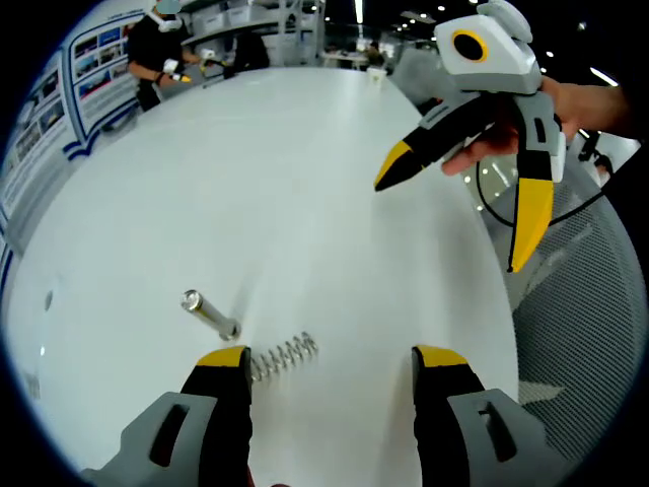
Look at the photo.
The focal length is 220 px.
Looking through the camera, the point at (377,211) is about 20.7 cm away.
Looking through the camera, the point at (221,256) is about 16.5 cm away.
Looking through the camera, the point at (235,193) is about 21.2 cm away.
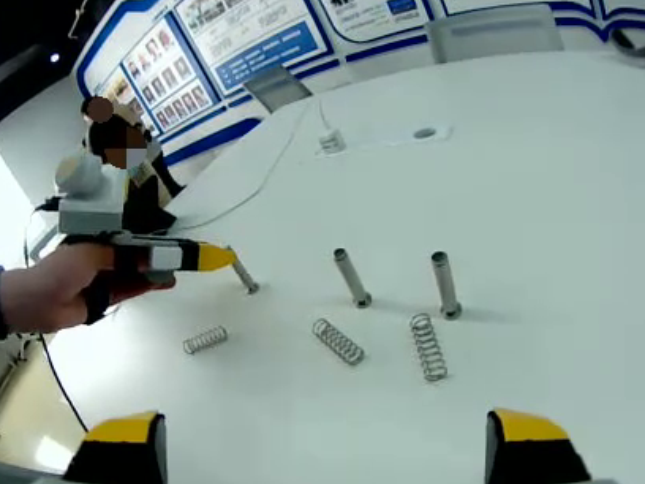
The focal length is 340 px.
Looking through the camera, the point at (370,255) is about 32.7 cm away.
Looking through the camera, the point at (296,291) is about 33.2 cm away.
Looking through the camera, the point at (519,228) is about 26.7 cm away.
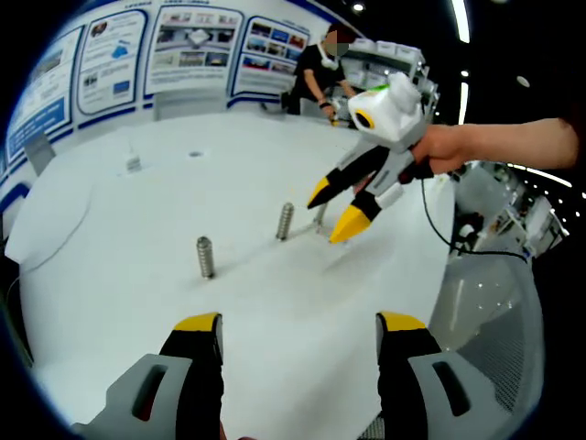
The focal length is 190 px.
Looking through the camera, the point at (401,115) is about 15.2 cm away.
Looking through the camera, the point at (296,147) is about 61.9 cm away.
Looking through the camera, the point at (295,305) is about 20.2 cm away.
